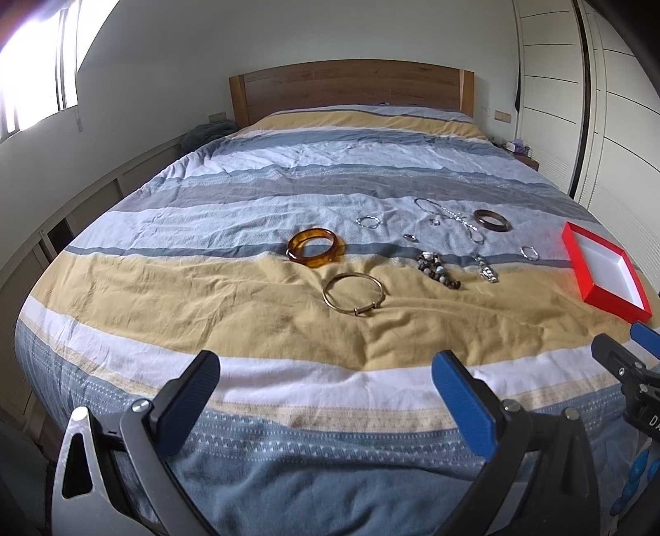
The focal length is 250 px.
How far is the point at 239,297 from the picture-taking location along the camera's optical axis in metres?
0.293

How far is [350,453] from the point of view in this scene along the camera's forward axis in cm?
14.2

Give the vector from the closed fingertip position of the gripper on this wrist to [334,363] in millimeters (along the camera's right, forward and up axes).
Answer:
(8, 97, -45)

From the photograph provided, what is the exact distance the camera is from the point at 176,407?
66mm

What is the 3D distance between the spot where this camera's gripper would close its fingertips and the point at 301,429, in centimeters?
9.4

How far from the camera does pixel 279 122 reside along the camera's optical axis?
1.314 metres

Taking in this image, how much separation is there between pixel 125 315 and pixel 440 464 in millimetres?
411

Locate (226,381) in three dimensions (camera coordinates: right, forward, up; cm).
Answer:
(-9.4, 21.3, -9.8)

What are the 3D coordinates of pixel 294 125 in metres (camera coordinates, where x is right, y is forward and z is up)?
(-0.184, 1.275, 0.882)

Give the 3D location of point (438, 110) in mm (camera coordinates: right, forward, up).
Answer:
(750, 1301, 1118)

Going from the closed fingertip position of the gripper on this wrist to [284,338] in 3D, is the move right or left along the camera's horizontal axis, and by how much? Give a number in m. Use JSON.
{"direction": "left", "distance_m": 0.042}

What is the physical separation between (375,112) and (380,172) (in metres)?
1.019

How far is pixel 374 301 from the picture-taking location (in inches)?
10.88

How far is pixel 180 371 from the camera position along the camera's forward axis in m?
0.218

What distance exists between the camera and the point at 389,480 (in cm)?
12.5

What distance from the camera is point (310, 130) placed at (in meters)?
1.171

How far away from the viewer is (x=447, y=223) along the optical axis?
40.4 cm

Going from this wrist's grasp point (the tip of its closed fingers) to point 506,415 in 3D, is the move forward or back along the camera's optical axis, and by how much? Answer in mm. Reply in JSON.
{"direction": "back", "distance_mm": 75}

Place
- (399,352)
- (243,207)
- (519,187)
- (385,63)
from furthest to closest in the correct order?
1. (385,63)
2. (519,187)
3. (243,207)
4. (399,352)

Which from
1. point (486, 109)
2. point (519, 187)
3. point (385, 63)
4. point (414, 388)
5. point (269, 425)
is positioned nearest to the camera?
point (269, 425)

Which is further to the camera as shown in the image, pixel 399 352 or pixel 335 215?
pixel 335 215

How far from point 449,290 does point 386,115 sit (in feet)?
4.659

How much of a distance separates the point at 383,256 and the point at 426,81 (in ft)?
5.974

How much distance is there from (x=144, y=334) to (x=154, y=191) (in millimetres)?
667

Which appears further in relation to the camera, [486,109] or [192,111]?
[192,111]

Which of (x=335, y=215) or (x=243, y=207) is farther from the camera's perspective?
(x=243, y=207)

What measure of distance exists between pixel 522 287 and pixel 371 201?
1.022ft
